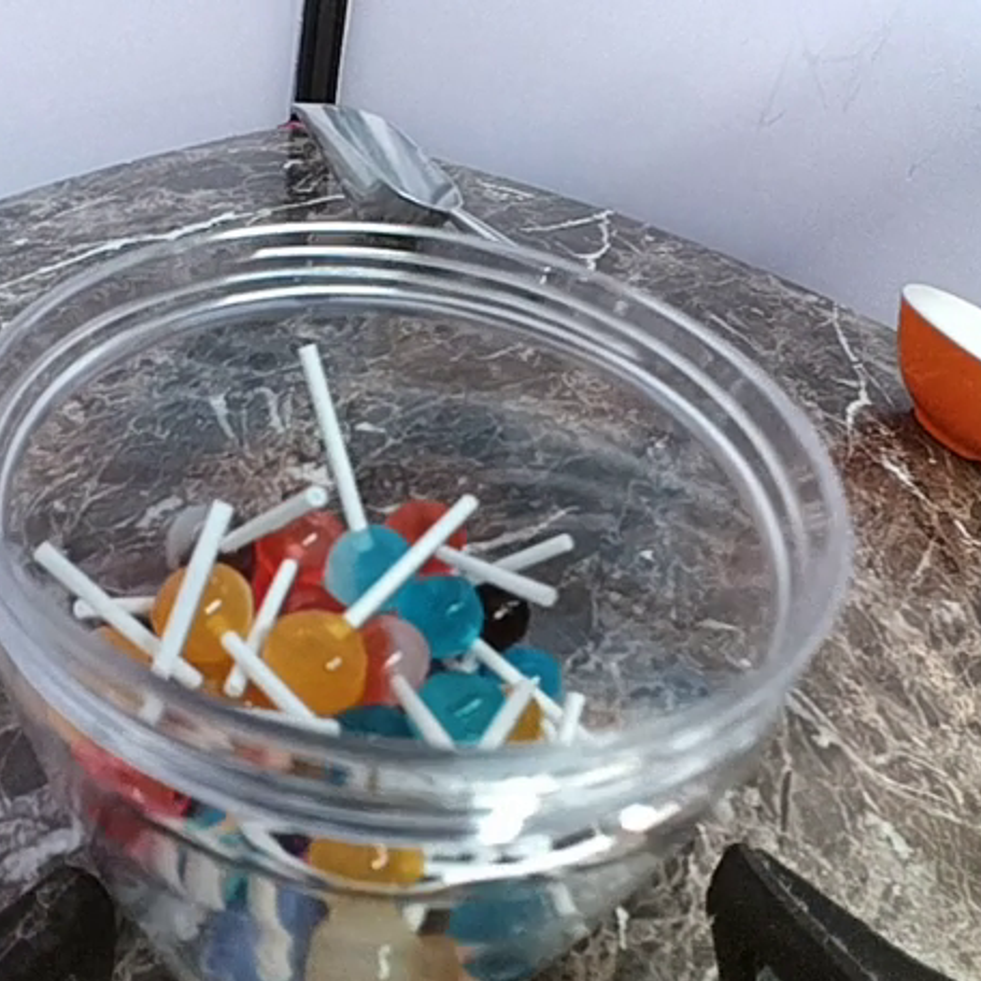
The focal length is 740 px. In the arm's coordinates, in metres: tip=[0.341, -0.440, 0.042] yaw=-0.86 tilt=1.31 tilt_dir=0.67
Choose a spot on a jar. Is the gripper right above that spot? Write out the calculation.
Jar: pixel (504, 375)
Spot straight below the gripper: (390, 970)
Offset right in the picture: about 0.042 m
Offset up in the picture: about 0.207 m
Picture right, in the arm's axes = (cos(yaw), sin(yaw)) = (cos(-0.86), sin(-0.86)) = (0.652, -0.758)
Picture up, in the arm's axes = (-sin(yaw), cos(yaw)) = (0.758, 0.652)
Move = offset right * picture right + offset up * picture up = 0.042 * (0.652, -0.758) + 0.207 * (0.758, 0.652) = (0.184, 0.103) m
Goal = tip + move = (0.341, -0.440) + (0.184, 0.103) = (0.525, -0.337) m
Distance to move = sqrt(0.184^2 + 0.103^2) = 0.211 m
Lined up (within 0.02 m)? 0.211 >= 0.02, so no
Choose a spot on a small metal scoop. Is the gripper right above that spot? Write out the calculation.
Small metal scoop: pixel (388, 177)
Spot straight below the gripper: (390, 970)
Offset right in the picture: about -0.008 m
Offset up in the picture: about 0.338 m
Picture right, in the arm's axes = (cos(yaw), sin(yaw)) = (cos(-0.86), sin(-0.86)) = (0.652, -0.758)
Picture up, in the arm's axes = (-sin(yaw), cos(yaw)) = (0.758, 0.652)
Move = offset right * picture right + offset up * picture up = -0.008 * (0.652, -0.758) + 0.338 * (0.758, 0.652) = (0.251, 0.226) m
Goal = tip + move = (0.341, -0.440) + (0.251, 0.226) = (0.592, -0.214) m
Distance to move = sqrt(0.251^2 + 0.226^2) = 0.338 m
Lined up (within 0.02 m)? 0.338 >= 0.02, so no
